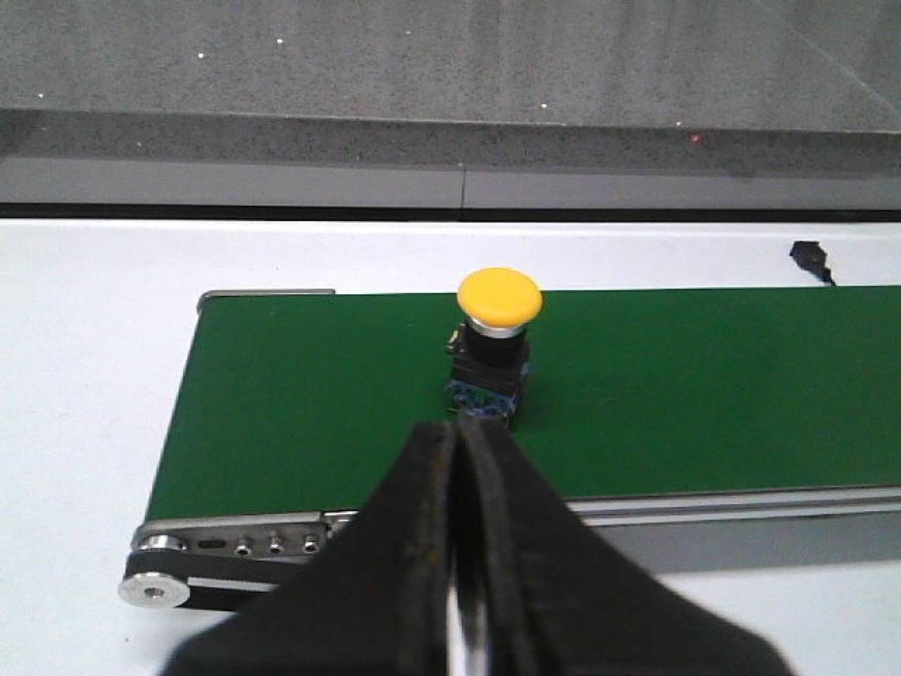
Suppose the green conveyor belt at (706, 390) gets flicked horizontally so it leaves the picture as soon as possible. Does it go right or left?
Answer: right
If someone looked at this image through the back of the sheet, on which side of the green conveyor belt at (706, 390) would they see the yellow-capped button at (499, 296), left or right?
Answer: right
